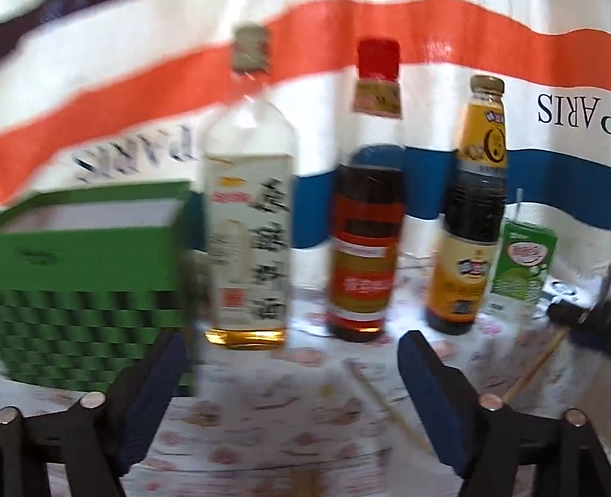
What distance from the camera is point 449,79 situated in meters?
0.239

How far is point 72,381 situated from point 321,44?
0.320m

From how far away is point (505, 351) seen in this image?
304 mm

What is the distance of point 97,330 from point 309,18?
270mm

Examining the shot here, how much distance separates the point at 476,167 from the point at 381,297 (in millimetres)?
138

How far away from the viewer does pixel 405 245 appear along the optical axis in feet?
1.018

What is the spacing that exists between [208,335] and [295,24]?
0.266 m

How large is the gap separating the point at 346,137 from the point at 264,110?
2.72 inches

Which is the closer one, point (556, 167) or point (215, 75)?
point (215, 75)

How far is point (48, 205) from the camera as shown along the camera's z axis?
256mm

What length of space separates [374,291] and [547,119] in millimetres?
289

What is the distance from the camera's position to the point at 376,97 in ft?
0.743

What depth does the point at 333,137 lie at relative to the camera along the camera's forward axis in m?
0.251

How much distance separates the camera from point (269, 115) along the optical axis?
218 millimetres

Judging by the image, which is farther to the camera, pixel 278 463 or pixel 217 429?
pixel 278 463

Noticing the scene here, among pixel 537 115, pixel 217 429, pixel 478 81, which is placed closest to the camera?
pixel 478 81

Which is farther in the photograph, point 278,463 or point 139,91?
point 278,463

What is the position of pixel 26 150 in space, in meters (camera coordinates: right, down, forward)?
(-0.230, -0.082, 0.194)

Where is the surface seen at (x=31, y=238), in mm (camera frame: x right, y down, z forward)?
(-162, -6, 147)

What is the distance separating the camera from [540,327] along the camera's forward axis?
315 millimetres

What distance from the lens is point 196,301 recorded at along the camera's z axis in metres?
0.248

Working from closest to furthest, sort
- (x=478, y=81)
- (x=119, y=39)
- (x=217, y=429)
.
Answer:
(x=119, y=39) < (x=478, y=81) < (x=217, y=429)

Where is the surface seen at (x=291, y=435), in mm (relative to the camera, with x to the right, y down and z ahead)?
(-11, 178, 281)
